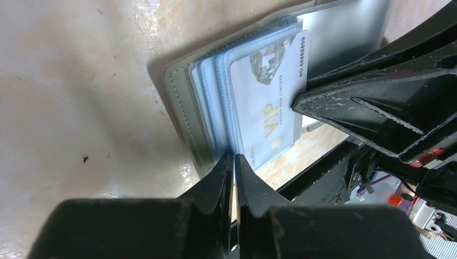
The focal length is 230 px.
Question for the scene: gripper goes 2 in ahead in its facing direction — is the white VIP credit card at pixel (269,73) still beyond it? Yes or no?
no
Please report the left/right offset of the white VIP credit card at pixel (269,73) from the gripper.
0.8 in right
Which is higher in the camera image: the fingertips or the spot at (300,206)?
the fingertips
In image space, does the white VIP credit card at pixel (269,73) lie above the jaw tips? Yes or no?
yes
